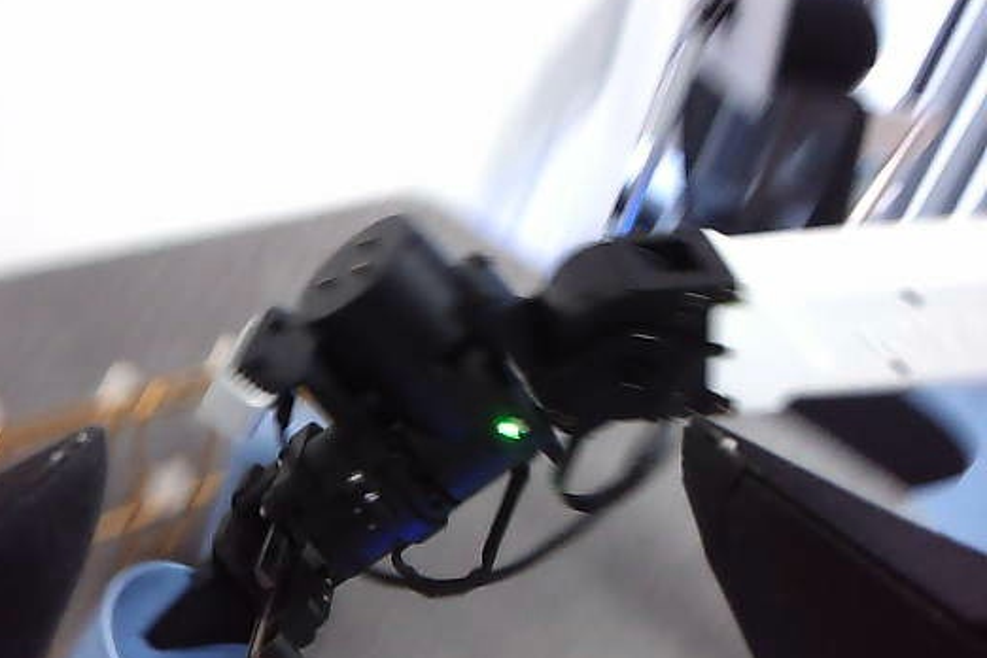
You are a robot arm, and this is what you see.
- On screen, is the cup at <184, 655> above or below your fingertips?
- Below.
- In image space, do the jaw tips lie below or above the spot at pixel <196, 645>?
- Above.
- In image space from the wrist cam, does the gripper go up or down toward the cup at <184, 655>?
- Down.
